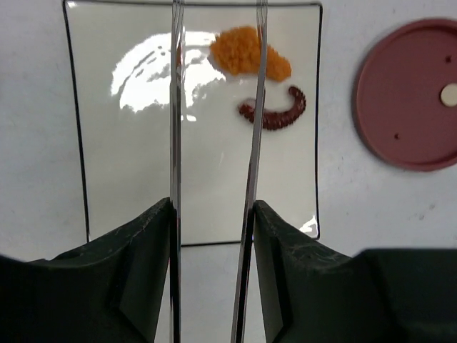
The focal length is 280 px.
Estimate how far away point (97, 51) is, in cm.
24.0
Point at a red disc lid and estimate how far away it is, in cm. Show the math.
Position in the image: (405, 116)
Endpoints: (405, 26), (405, 168)
Size in the image = 168 - 26 = 142 px
Physical size: about 13.6 cm
Distance = focal length * physical size / size in the image = 280 * 13.6 / 142 = 26.8 cm
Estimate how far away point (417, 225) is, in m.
0.304
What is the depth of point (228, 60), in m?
0.229
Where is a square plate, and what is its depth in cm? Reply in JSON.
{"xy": [119, 42], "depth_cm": 24.3}
